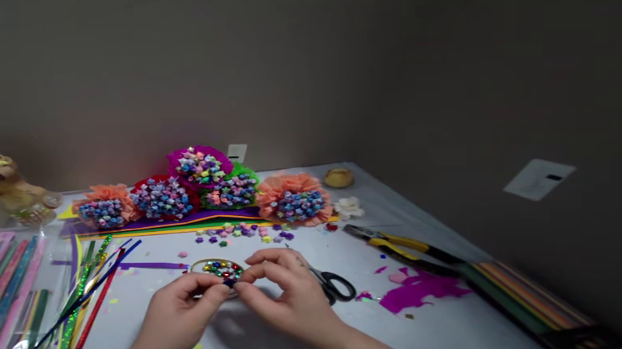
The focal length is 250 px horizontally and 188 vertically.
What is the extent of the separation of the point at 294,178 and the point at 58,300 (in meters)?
0.445

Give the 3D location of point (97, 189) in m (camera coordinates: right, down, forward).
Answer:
(-0.349, 0.020, 0.338)

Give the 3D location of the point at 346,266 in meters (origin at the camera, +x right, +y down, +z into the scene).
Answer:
(0.055, 0.185, 0.406)

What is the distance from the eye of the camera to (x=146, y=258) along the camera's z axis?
1.055 ft

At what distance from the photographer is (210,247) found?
1.222 feet

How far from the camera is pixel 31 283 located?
0.718 feet

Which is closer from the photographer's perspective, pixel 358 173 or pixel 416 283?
pixel 416 283

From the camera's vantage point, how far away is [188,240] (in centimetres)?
37.6

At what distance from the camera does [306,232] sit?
1.499 feet

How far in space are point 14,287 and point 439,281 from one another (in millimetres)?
607

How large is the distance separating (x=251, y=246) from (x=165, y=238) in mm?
152

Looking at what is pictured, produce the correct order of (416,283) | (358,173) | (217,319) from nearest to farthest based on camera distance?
(217,319)
(416,283)
(358,173)

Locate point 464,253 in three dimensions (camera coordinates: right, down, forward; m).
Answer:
(0.213, 0.164, 0.471)

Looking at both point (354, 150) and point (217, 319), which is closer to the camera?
point (217, 319)

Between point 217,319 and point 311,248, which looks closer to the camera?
point 217,319

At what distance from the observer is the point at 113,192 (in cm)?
34.9

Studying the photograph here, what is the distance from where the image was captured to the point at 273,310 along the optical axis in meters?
0.212

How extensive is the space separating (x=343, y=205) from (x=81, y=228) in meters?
0.481

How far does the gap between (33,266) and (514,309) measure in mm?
664

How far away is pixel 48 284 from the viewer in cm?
22.9

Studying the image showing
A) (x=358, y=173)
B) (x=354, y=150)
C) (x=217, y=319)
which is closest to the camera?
(x=217, y=319)

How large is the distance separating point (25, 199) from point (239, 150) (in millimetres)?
454

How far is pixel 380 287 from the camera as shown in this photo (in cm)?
38.3
